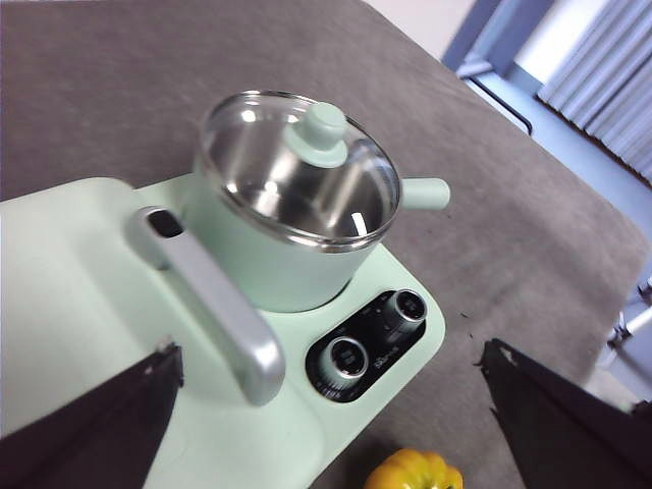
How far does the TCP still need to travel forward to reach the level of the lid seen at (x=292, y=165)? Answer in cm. 22.8
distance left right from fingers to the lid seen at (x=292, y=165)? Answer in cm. 3.1 to the left
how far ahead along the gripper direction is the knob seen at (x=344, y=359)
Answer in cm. 17.8
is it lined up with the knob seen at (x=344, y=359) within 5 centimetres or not No
